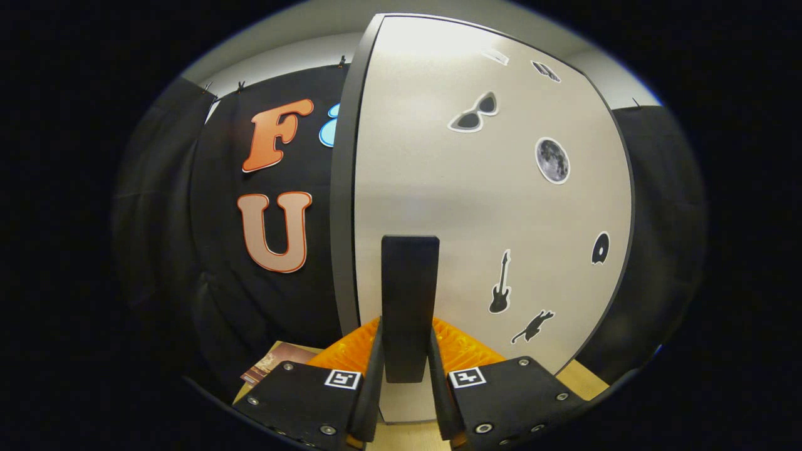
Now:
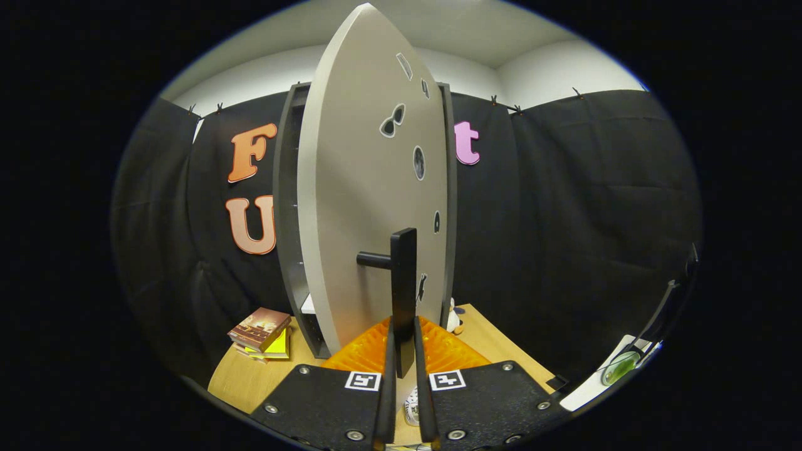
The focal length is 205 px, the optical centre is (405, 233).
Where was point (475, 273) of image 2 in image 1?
hidden
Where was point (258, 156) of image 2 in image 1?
[286, 139]
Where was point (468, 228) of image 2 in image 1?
hidden
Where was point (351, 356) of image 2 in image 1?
on the gripper
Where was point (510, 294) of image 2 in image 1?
hidden
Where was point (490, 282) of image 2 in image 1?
hidden
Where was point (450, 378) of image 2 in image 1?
on the gripper
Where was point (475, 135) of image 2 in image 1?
hidden
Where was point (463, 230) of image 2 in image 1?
hidden
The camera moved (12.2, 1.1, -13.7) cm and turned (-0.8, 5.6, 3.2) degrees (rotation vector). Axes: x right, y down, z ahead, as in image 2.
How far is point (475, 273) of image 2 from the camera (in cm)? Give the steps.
In image 1: hidden, so can't triangulate
Estimated depth ≈ 100.9 cm
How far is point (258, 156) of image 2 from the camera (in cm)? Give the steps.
In image 1: (286, 139)
Lens distortion: too large to triangulate
Estimated depth ≈ 64.9 cm
